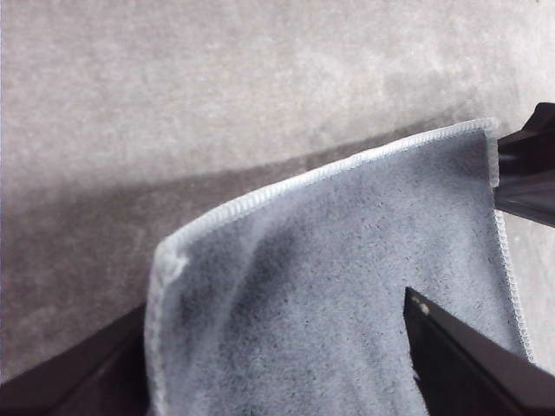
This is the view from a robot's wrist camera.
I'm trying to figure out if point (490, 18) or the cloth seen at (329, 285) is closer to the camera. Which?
The cloth seen at (329, 285)
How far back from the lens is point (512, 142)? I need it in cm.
24.3 centimeters
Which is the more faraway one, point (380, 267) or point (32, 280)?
Point (380, 267)
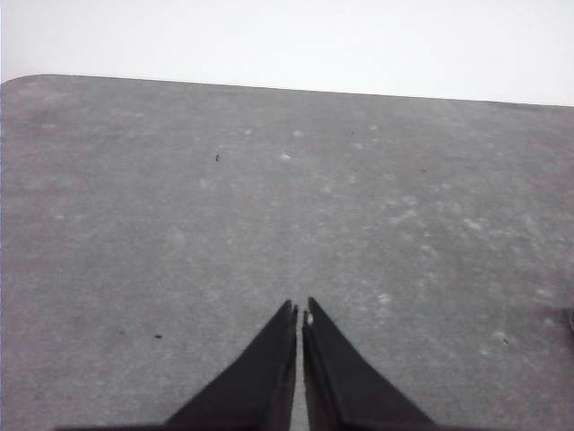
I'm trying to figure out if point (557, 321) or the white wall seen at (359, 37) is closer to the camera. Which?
Point (557, 321)
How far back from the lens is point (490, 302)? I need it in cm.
29.7 centimeters
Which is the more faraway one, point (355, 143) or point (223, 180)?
Point (355, 143)
